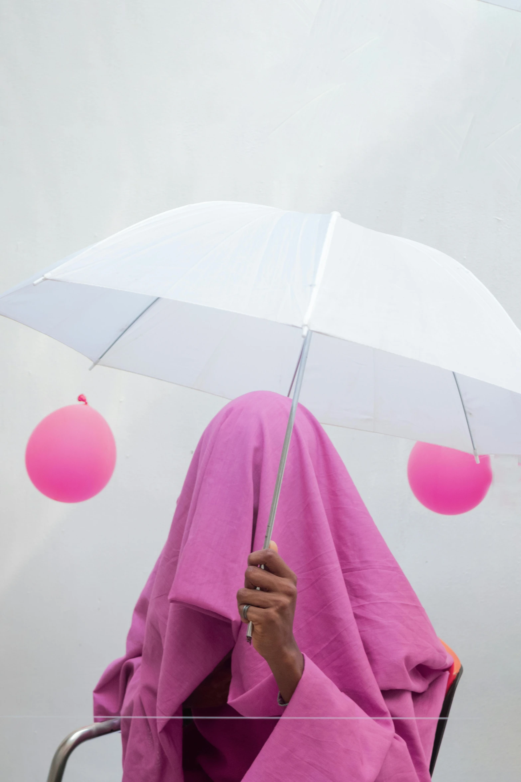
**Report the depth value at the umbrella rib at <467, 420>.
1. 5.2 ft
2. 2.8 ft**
1.

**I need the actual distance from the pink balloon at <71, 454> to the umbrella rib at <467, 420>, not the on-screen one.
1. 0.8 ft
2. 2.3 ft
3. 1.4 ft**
2.

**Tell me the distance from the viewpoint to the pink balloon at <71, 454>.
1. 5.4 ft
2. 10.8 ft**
1.

